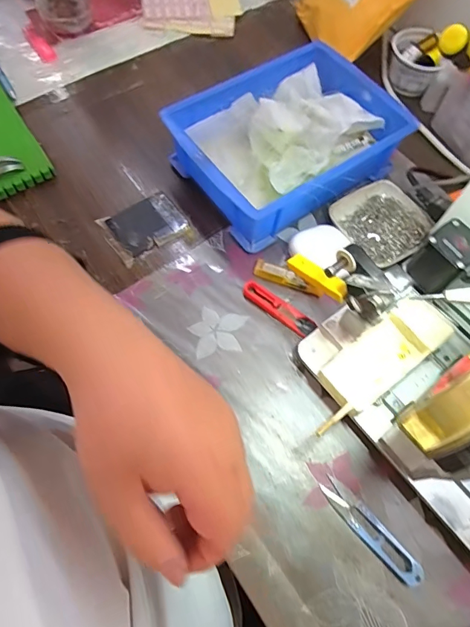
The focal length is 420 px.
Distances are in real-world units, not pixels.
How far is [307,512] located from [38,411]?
266 mm

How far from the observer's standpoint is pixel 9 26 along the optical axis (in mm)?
644

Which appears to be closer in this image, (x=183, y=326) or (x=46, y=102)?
(x=183, y=326)

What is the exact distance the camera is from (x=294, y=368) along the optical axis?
1.394 feet

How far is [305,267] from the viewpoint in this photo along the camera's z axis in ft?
1.235

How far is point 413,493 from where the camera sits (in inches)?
14.83

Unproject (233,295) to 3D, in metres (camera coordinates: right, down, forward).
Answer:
(-0.002, -0.019, 0.459)

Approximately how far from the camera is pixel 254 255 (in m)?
0.477

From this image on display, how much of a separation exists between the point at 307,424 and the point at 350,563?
117 millimetres

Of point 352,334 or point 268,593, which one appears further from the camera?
point 352,334

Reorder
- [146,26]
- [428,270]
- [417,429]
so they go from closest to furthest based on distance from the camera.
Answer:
1. [417,429]
2. [428,270]
3. [146,26]

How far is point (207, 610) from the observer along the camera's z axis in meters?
0.324

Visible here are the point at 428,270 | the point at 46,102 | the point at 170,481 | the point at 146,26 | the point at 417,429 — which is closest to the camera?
the point at 170,481

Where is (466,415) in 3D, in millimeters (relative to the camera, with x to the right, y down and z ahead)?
(132, 58, 241)

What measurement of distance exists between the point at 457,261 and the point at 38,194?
469mm

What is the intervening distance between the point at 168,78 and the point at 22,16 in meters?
0.260

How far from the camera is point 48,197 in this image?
1.697 ft

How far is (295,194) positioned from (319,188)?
0.036 metres

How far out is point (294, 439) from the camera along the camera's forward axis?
1.299ft

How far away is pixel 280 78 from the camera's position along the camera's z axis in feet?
1.733

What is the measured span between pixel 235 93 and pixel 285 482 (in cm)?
43.4

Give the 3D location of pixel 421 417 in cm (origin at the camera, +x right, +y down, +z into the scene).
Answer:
(11.8, 6.6, 26.7)

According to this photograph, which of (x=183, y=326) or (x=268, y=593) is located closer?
(x=268, y=593)
